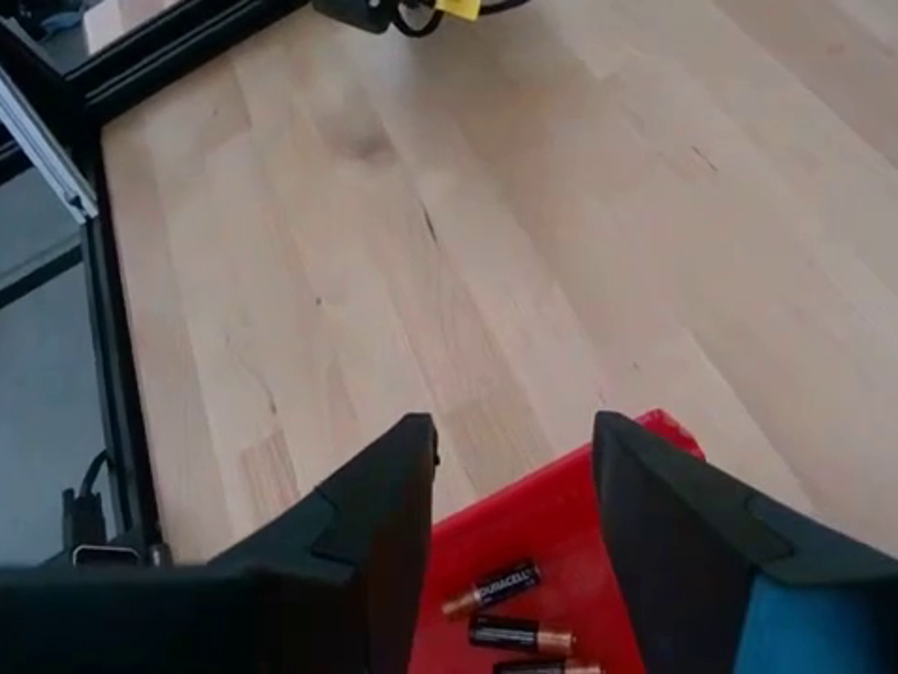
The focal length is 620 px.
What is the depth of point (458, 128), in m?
0.430
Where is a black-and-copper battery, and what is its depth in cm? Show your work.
Position in the image: (514, 580)
Edges: (442, 611), (537, 569)
Size in the image = sqrt((537 - 442)^2 + (611 - 569)^2) = 104 px
Real size: about 5.0 cm
Distance from the camera = focal length * real size / size in the image = 620 * 5.0 / 104 = 29.8 cm
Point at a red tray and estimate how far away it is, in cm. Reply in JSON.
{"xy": [531, 520], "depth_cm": 24.9}
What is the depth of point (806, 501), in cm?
27.9
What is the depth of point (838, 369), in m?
0.297
